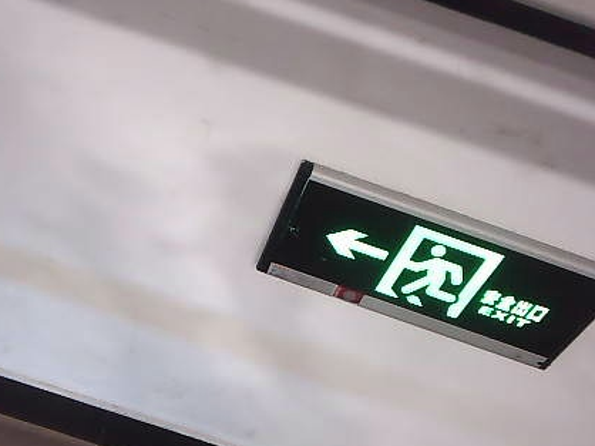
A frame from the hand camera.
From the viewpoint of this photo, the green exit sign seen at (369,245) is 610 mm away.
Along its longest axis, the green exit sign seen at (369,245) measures 313 mm.
